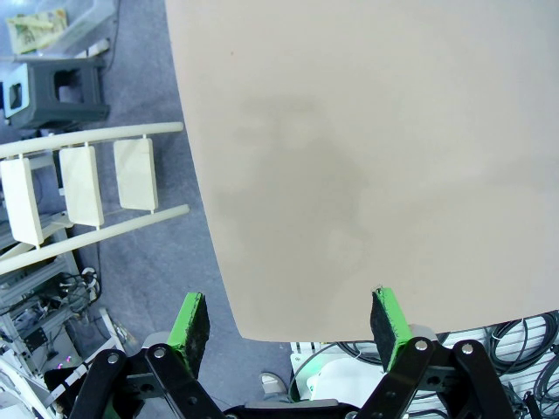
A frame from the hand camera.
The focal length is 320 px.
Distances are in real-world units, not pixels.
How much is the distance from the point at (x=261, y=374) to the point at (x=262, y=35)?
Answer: 162 centimeters
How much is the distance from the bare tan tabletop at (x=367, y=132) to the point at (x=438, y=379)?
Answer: 26 centimeters
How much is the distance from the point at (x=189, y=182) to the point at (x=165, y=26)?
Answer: 70 centimeters
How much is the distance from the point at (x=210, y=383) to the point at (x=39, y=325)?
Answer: 107 centimeters
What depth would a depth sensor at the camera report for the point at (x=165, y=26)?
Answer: 113 centimeters
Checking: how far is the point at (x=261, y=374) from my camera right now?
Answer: 154 centimeters
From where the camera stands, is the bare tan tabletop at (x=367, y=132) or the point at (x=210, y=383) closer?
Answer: The bare tan tabletop at (x=367, y=132)
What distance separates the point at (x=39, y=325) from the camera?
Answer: 131 centimeters
